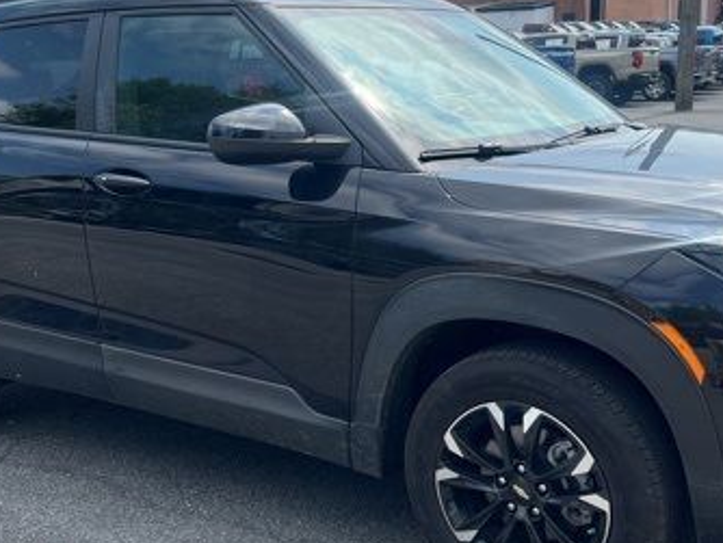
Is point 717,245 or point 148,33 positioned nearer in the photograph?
point 717,245

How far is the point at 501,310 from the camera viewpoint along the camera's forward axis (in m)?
3.23

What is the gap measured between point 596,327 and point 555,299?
140mm

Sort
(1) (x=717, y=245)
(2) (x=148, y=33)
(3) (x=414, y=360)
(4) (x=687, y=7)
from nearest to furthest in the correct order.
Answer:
1. (1) (x=717, y=245)
2. (3) (x=414, y=360)
3. (2) (x=148, y=33)
4. (4) (x=687, y=7)

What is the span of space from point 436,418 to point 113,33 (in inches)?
76.4

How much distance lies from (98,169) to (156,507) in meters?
1.24

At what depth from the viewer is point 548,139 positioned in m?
3.95

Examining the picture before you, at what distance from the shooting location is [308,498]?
4.30 meters

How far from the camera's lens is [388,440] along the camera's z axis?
11.9ft

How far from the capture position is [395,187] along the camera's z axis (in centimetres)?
348

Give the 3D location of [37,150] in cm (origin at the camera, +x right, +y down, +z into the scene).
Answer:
(-121, -45, 440)

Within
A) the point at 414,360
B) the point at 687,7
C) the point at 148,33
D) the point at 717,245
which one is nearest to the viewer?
the point at 717,245

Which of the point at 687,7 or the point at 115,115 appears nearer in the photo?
the point at 115,115

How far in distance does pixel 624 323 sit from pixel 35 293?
2415 mm

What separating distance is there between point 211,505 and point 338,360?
99 cm

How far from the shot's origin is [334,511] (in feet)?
13.7

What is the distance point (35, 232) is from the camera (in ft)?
14.5

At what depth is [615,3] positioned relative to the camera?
6221 centimetres

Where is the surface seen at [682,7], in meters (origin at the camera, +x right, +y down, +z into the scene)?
(6.68, -5.49, 24.25)

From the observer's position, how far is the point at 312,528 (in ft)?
13.3

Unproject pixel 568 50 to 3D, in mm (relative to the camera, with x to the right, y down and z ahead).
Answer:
(4792, -5112, 27059)

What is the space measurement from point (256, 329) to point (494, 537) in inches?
40.4

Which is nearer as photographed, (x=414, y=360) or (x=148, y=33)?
(x=414, y=360)
